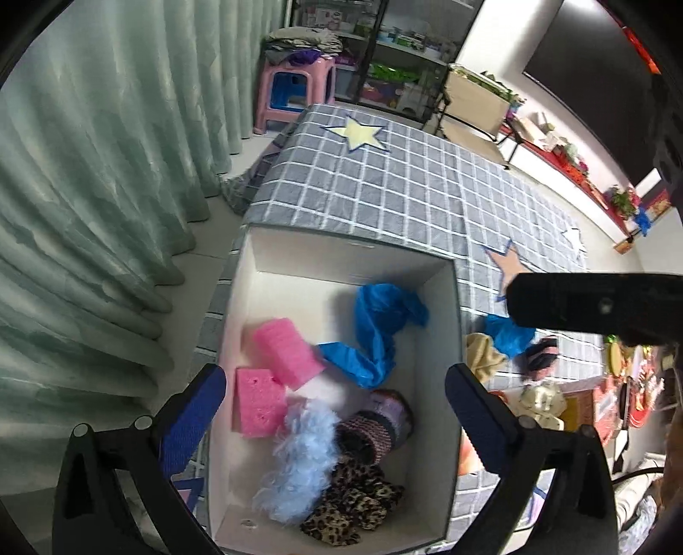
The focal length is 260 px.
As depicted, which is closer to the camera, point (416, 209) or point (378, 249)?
point (378, 249)

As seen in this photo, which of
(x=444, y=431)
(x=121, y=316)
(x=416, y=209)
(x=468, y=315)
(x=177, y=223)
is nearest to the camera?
(x=444, y=431)

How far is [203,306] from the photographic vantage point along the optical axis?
0.806 meters

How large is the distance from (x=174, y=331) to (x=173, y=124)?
25.25 inches

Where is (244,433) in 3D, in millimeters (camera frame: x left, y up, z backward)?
(86, -135, -213)

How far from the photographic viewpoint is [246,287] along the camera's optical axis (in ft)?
0.825

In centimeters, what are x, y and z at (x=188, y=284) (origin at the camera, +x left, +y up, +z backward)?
(51.3, 2.5, -81.7)

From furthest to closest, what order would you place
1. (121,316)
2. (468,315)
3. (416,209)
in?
(121,316)
(416,209)
(468,315)

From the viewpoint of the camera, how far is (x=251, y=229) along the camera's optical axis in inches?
8.48

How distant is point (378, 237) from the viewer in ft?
1.133

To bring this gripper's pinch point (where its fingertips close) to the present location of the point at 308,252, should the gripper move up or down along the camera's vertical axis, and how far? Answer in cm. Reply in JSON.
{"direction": "up", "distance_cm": 7.2}

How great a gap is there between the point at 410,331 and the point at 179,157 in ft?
2.493

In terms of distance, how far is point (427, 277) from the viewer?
0.277 meters

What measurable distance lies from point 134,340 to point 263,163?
55.4cm

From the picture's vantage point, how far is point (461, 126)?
1136mm

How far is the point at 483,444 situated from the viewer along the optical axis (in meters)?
0.068

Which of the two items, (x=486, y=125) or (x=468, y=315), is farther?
(x=486, y=125)

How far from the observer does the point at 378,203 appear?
0.367m

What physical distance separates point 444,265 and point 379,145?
295 mm

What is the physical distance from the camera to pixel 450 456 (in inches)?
6.93

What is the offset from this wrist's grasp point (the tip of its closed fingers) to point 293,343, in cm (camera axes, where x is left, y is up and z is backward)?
(3.9, -1.5, -11.6)

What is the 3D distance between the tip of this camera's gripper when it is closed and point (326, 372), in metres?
0.146

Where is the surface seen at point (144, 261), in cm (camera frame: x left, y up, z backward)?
(55.3, 8.7, -61.2)

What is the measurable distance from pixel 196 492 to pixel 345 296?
286mm

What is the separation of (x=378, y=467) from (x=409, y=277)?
21.1cm

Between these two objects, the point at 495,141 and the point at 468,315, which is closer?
the point at 468,315

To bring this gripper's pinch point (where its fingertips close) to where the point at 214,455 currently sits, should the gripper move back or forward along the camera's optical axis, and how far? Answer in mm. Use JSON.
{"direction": "forward", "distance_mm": 21}
